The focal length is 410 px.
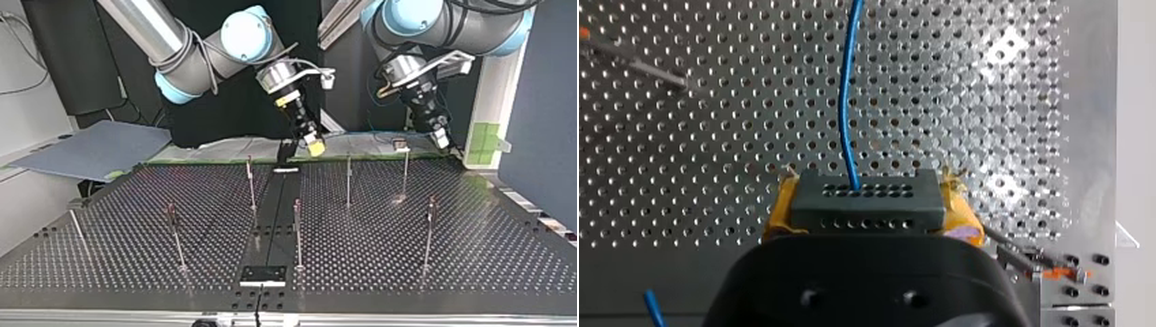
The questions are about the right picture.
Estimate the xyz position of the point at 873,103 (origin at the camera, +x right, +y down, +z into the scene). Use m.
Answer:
(0.004, -0.068, 0.397)

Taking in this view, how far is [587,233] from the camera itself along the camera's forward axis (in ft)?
1.312

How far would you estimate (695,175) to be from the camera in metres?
0.396

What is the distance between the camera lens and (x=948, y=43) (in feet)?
1.302

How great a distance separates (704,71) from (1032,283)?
0.381m

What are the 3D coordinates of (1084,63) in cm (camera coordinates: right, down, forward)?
(20.9, -10.8, 40.0)

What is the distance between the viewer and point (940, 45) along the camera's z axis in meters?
0.396

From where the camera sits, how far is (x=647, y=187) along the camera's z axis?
1.299 ft

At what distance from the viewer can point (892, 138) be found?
1.308 feet

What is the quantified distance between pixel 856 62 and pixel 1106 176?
272 millimetres

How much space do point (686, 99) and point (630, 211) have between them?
0.397ft

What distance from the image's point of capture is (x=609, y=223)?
1.301ft

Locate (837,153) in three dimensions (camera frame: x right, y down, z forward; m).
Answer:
(-0.030, -0.021, 0.394)

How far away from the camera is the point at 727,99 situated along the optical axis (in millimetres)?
392

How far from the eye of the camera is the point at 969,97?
0.398 m

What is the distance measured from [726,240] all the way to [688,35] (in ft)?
0.645

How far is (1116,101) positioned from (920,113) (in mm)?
194
